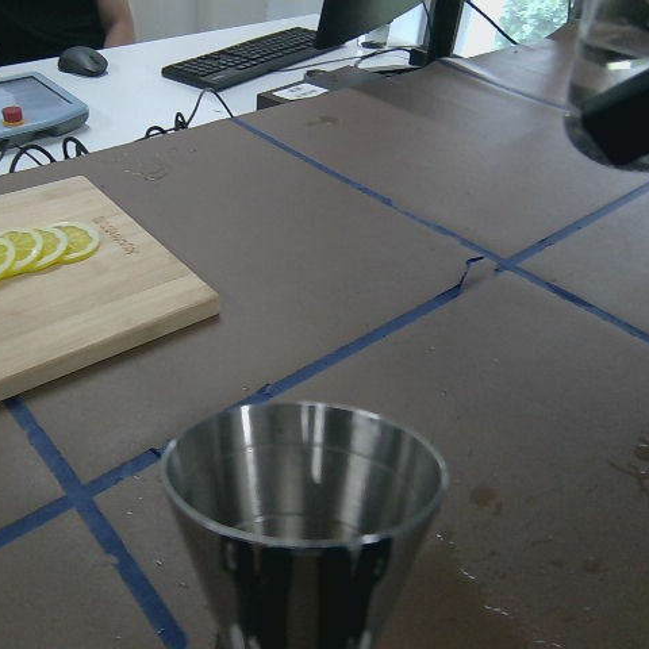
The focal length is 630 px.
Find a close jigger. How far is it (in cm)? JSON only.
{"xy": [304, 503], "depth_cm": 13.9}
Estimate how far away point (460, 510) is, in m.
0.34
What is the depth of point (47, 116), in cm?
95.8
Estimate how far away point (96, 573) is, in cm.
30.5
